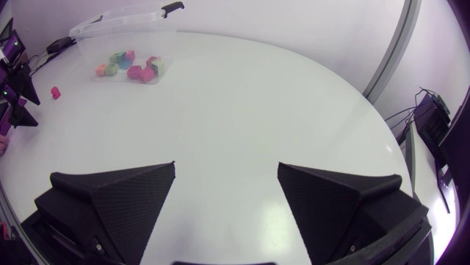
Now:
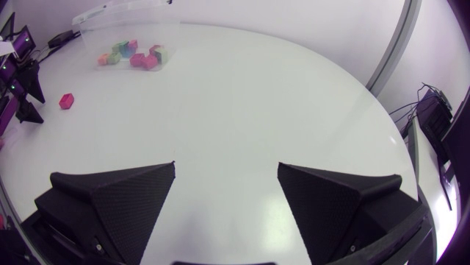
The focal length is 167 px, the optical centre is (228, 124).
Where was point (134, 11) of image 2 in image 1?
[130, 24]
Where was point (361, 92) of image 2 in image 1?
[358, 99]
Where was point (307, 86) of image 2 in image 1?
[302, 96]
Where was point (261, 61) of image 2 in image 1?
[257, 71]
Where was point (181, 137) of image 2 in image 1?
[178, 152]
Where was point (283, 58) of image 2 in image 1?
[279, 67]
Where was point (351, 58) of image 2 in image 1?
[348, 64]
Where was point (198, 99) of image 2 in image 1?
[194, 113]
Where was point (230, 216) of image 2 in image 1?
[226, 228]
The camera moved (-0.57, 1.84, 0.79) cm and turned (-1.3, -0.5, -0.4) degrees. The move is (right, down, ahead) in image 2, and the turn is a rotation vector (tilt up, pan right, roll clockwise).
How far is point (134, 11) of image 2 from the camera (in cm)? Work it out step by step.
Match in image 1: (130, 24)
Lens distortion: too large to triangulate
Estimated depth: about 23.3 cm
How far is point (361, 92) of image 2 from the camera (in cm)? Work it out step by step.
Match in image 1: (358, 99)
Lens distortion: too large to triangulate
Estimated depth: about 45.6 cm
